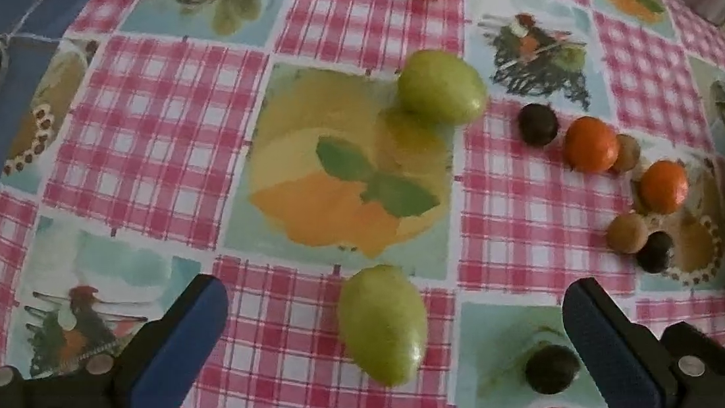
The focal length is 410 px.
For my lab report, what is the width of the large green fruit at (382, 318)? (Unit: millimeters) Tell me briefly.
roughly 36 millimetres

Please tell me the depth of the dark fruit at (554, 365) as seen from the camera. (Unit: millimeters) Tell me briefly.
I'd estimate 163 millimetres.

The large green fruit at (382, 318) and the dark fruit at (554, 365): distance? (Unit: millimeters) Tell me briefly.
Approximately 89 millimetres.

